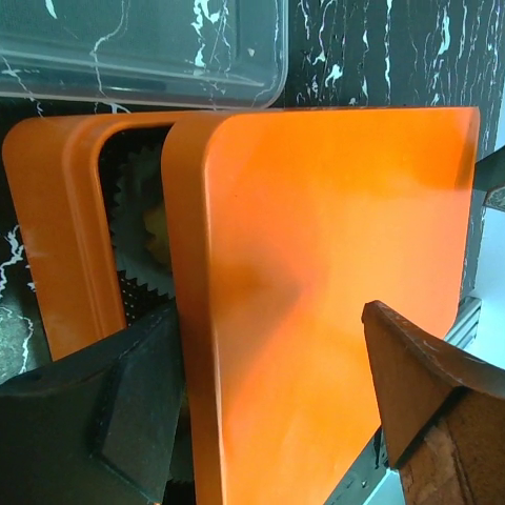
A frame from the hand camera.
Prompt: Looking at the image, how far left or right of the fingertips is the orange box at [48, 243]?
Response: 78 millimetres to the left

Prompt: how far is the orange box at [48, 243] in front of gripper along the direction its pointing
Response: approximately 9 millimetres

